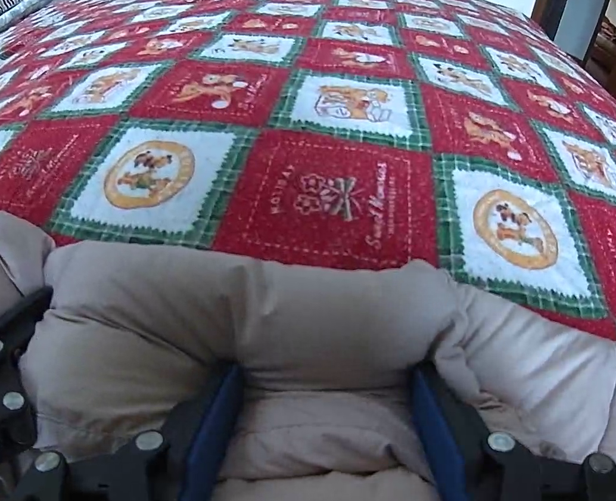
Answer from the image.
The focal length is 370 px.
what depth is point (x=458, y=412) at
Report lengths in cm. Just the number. 7.9
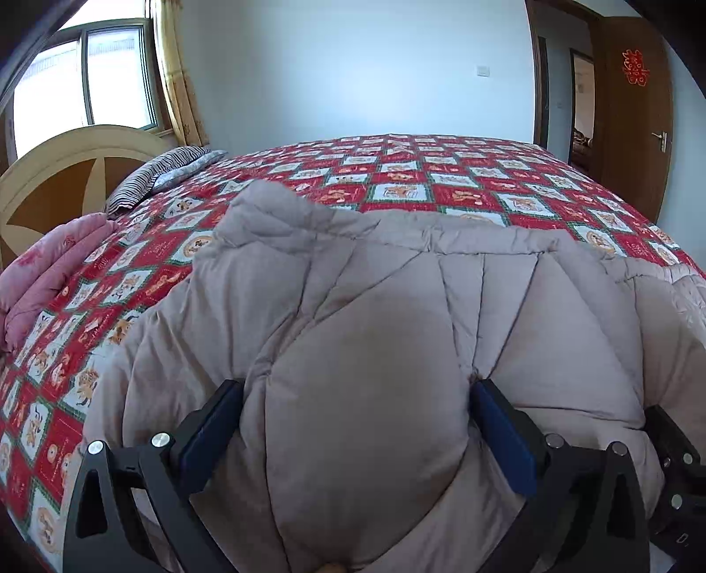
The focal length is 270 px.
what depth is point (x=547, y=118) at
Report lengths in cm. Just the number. 232.7
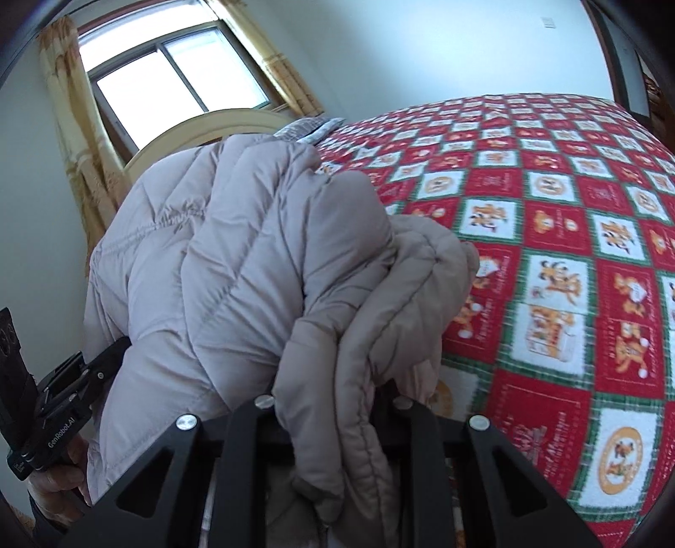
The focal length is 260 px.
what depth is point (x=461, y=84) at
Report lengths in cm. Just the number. 130.1
